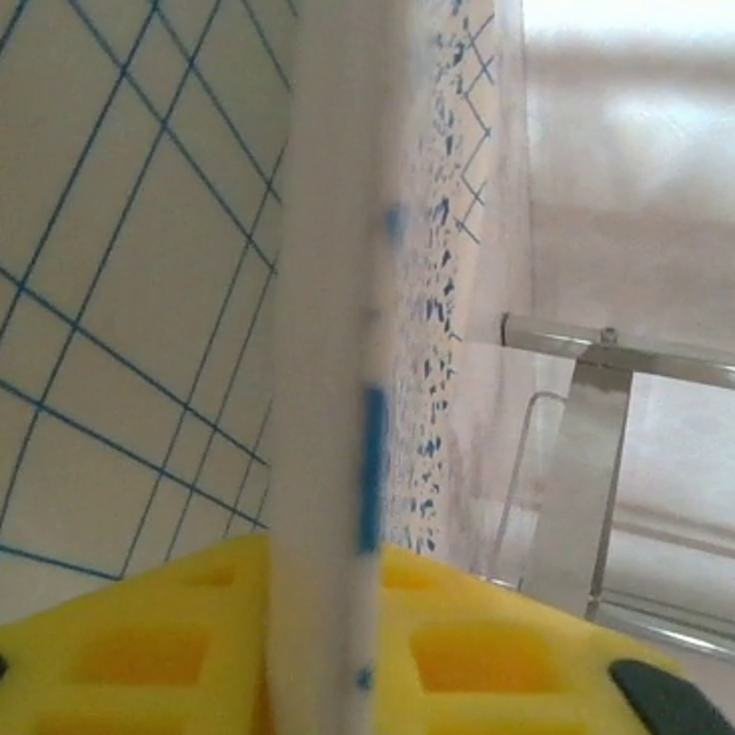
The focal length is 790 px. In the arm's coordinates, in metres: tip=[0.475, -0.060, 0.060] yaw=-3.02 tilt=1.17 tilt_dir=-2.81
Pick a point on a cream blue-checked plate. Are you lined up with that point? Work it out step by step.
Cream blue-checked plate: pixel (49, 61)
Spot straight below the gripper: (15, 493)
Offset right in the image ~ 0.014 m
Offset up in the image ~ 0.059 m
Image right, in the arm's axes = (cos(yaw), sin(yaw)) = (cos(-3.02), sin(-3.02)) = (-0.993, -0.121)
Image up, in the arm's axes = (-sin(yaw), cos(yaw)) = (0.121, -0.993)
Move = offset right * image right + offset up * image up = 0.014 * (-0.993, -0.121) + 0.059 * (0.121, -0.993) = (-0.007, -0.060) m
Target = tip + move = (0.475, -0.060) + (-0.007, -0.060) = (0.468, -0.120) m
Distance to move = sqrt((-0.007)**2 + (-0.060)**2) = 0.060 m
Lined up (within 0.02 m)? 0.060 >= 0.02, so no
